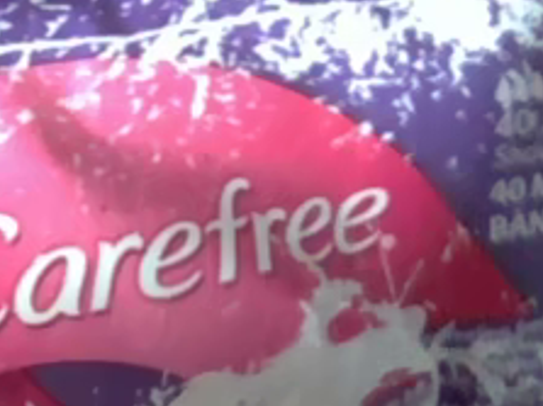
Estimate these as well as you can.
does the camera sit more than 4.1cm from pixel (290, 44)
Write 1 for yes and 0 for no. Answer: 1
